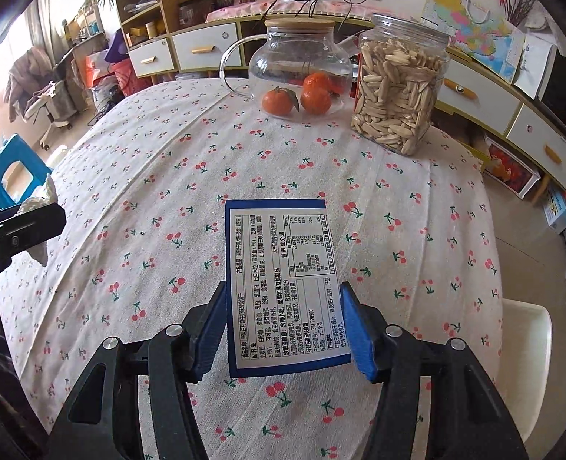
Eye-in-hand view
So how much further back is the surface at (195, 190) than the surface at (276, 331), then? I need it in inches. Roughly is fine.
4 inches
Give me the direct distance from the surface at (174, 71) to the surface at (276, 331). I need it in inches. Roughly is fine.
49 inches
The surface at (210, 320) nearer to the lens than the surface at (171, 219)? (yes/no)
Yes
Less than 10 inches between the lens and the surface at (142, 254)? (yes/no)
Yes
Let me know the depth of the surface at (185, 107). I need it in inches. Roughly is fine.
12 inches
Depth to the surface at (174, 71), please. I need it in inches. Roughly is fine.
33 inches
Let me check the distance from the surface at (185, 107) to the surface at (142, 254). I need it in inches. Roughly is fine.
10 inches
